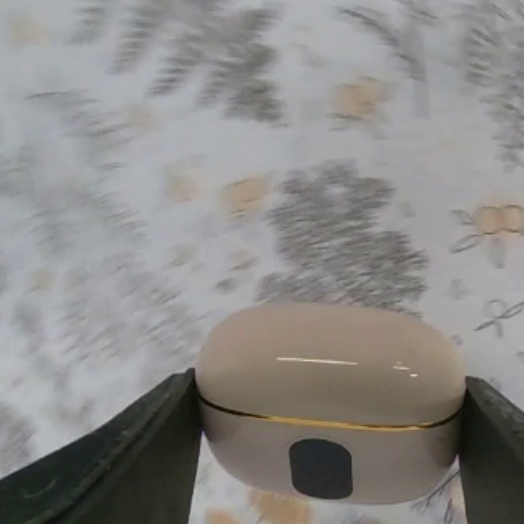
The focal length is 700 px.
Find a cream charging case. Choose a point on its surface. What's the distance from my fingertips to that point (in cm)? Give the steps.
Where the fingertips would meet: at (328, 392), depth ≈ 14.9 cm
Cream charging case: at (327, 381), depth ≈ 12.6 cm
Ahead = object depth - fingertip depth = 12.6 - 14.9 = -2.3 cm
Right of the fingertips ≈ 0.0 cm
Down from the fingertips ≈ -0.5 cm
Total distance = sqrt(ahead^2 + right^2 + down^2) = sqrt((-2.3)^2 + 0.0^2 + (-0.5)^2) = 2.4 cm
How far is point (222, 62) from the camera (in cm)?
24.7
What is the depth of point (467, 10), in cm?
21.0
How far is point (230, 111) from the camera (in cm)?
25.3
